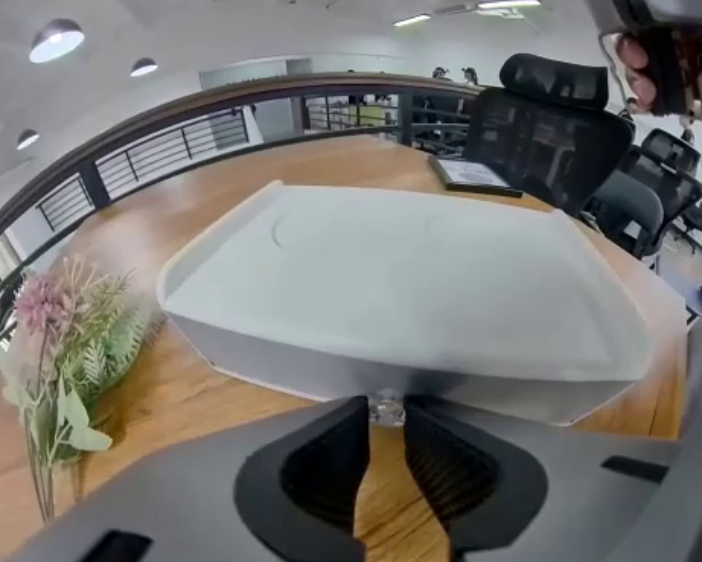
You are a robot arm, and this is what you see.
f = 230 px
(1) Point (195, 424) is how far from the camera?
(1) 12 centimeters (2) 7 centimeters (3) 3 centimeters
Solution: 1
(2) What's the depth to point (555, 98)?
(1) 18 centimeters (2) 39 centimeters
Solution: 2
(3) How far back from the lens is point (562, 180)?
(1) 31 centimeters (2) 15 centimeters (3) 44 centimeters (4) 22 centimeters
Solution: 3
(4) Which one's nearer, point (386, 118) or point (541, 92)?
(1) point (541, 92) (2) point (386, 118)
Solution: 1
